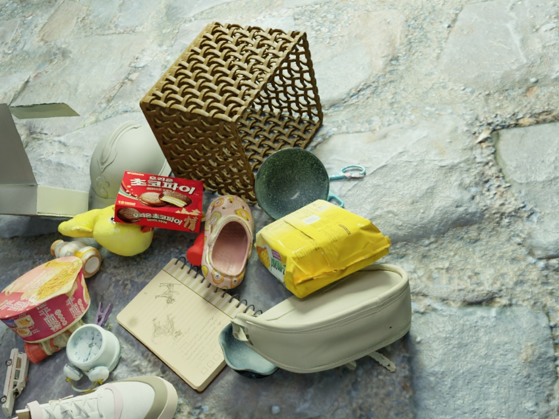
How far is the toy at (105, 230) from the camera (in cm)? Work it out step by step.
Opposite edges: (63, 221), (145, 250)
Physical size across the view ~ 16.4 cm
Apparent size = sqrt((145 - 63)**2 + (250 - 221)**2) = 87 px
Focal length ~ 600 px
Depth = focal length * physical size / apparent size = 600 * 16.4 / 87 = 113.1 cm
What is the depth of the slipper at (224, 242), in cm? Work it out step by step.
Opposite edges: (233, 195), (225, 289)
Physical size across the view ~ 16.4 cm
Apparent size = sqrt((233 - 225)**2 + (289 - 195)**2) = 94 px
Depth = focal length * physical size / apparent size = 600 * 16.4 / 94 = 104.7 cm
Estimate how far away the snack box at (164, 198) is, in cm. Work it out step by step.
Opposite edges: (116, 196), (202, 207)
Physical size across the view ~ 16.0 cm
Apparent size = sqrt((202 - 116)**2 + (207 - 196)**2) = 87 px
Depth = focal length * physical size / apparent size = 600 * 16.0 / 87 = 110.3 cm
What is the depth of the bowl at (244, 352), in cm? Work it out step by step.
Opposite edges: (222, 329), (270, 375)
Physical size across the view ~ 10.1 cm
Apparent size = sqrt((270 - 222)**2 + (375 - 329)**2) = 66 px
Depth = focal length * physical size / apparent size = 600 * 10.1 / 66 = 91.8 cm
